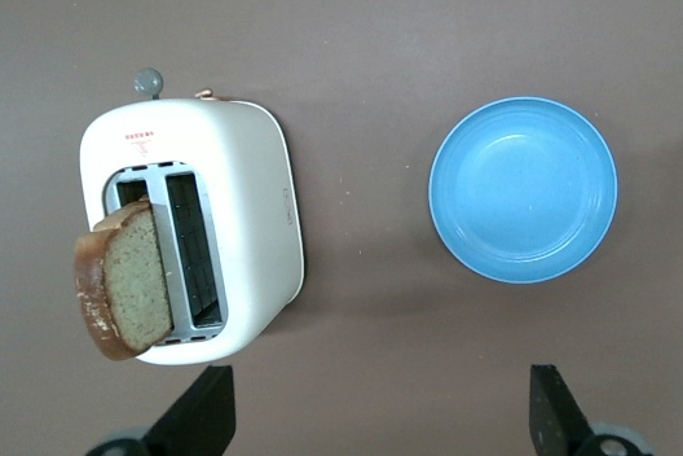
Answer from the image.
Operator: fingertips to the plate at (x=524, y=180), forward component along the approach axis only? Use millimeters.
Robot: 386 mm
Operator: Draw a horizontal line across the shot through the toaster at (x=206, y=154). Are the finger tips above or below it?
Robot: below
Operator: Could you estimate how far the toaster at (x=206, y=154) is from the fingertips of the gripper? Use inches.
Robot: 11.6 in
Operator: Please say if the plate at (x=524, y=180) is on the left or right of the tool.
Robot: right
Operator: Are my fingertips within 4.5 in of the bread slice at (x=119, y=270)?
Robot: no
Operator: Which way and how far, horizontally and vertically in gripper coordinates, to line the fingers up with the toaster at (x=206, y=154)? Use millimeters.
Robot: left 157 mm; up 66 mm
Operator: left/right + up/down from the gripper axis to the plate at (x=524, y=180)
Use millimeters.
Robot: right 128 mm; up 34 mm
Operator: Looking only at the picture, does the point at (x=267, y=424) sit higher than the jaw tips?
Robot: no
